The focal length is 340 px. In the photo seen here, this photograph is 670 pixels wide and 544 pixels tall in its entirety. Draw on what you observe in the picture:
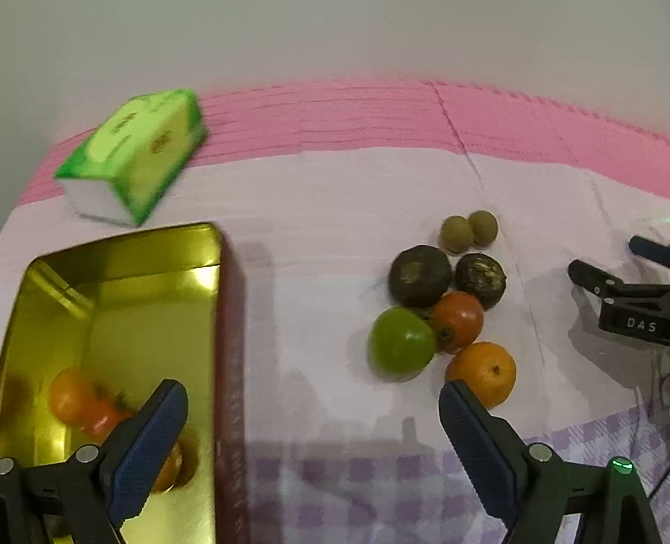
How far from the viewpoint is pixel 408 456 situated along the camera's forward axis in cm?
16.0

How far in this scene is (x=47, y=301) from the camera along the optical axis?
198 mm

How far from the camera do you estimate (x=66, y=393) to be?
0.483 feet

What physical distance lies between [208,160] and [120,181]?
10.0 centimetres

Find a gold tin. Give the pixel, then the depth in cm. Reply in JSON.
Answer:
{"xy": [44, 291], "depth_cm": 19.5}

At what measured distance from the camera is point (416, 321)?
168mm

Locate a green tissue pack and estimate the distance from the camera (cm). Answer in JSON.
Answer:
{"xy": [136, 155], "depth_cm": 22.8}

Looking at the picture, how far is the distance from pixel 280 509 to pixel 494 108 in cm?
43.9

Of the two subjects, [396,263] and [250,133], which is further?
[250,133]

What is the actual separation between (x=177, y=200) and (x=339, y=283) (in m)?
0.17

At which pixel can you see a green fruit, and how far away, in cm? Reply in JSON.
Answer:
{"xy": [401, 339], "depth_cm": 16.5}

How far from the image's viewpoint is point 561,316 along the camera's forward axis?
0.20 meters

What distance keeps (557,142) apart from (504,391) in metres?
0.32

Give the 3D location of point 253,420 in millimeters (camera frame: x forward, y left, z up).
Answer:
(173, 46, -84)

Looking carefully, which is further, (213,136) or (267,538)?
(213,136)

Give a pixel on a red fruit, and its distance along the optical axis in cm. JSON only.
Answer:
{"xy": [104, 418], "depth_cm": 14.5}

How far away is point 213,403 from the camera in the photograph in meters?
0.13

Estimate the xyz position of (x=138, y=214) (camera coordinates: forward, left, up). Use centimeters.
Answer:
(25.1, 16.8, 5.2)

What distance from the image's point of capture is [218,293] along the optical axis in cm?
16.0

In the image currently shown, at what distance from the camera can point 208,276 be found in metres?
0.22

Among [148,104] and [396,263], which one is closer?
[396,263]
